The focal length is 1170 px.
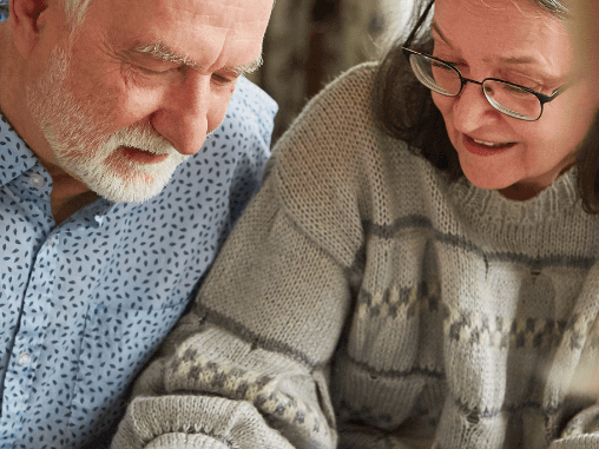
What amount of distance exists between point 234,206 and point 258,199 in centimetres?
8

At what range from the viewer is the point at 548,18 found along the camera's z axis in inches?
52.5

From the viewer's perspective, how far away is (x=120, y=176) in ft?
4.45

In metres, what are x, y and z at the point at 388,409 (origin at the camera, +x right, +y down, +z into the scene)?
(0.12, 0.25, 1.58)

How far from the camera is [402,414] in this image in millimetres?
1580

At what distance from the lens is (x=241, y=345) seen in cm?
146

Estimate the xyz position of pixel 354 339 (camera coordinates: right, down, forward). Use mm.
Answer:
(72, 151, 1525)

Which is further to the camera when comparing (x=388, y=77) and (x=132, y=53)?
(x=388, y=77)

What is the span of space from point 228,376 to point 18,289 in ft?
0.87

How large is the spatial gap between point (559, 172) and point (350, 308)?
0.32 metres

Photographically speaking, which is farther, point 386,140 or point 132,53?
point 386,140

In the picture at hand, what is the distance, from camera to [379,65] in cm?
157

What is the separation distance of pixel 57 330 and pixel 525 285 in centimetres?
59

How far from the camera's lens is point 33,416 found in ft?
4.71

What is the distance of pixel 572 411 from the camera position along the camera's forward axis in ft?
4.87

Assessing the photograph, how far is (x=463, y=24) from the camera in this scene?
1.37 meters

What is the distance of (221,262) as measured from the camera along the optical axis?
59.9 inches

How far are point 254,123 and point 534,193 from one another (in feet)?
1.29

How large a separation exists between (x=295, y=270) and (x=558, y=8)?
452 mm

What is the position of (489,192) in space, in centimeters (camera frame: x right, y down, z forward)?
(24, -4, 150)
